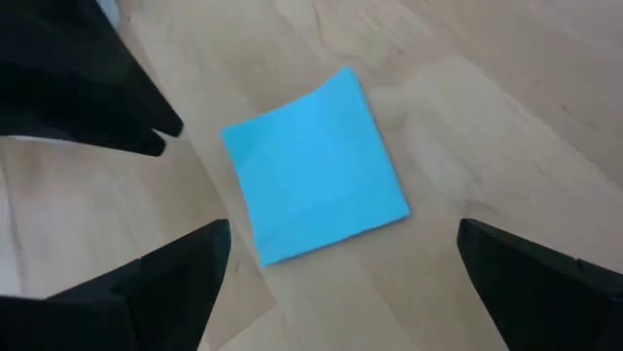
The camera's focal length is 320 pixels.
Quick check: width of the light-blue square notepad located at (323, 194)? Roughly 7.5 cm.
